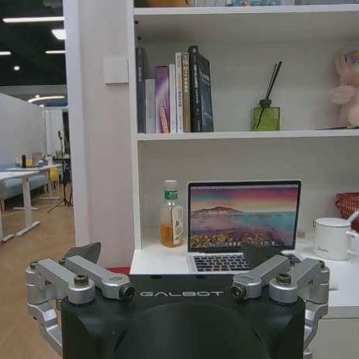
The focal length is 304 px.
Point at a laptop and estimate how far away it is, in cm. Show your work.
Pixel: (242, 226)
Edge pixels: (188, 226), (296, 226)
Size in pixels = 296 − 188 = 108 px
True size ≈ 29.6 cm
Depth = focal length × true size ÷ size in pixels = 304 × 29.6 ÷ 108 = 83.3 cm
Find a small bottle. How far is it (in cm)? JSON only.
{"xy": [172, 218], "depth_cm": 91.2}
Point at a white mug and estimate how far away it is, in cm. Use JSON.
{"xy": [333, 237], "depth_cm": 78.8}
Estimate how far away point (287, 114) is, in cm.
110.1
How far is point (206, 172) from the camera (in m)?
1.128
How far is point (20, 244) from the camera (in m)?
3.281
